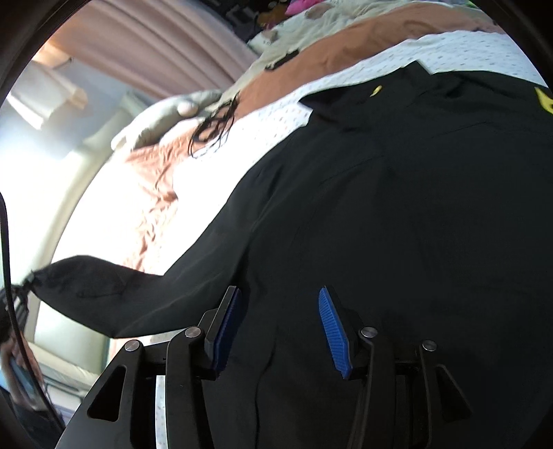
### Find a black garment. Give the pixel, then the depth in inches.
(397,214), 6.5 in

